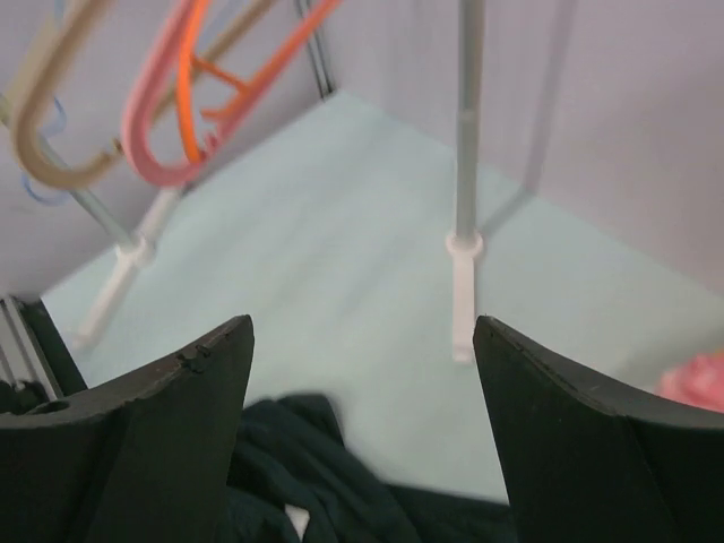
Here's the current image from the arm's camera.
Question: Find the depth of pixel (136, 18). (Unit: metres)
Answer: Seen from the camera, pixel (136, 18) lies at a depth of 0.663 metres.

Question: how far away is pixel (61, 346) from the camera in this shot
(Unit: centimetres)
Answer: The estimated depth of pixel (61, 346) from the camera is 69.8 centimetres.

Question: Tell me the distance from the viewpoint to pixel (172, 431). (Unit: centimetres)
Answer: The z-distance from the camera to pixel (172, 431) is 8.7 centimetres.

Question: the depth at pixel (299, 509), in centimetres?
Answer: From the lens, pixel (299, 509) is about 46.2 centimetres away.

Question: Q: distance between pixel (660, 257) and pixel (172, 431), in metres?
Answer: The 3D distance between pixel (660, 257) and pixel (172, 431) comes to 0.690 metres.

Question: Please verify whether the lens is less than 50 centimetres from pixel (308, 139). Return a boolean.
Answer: false

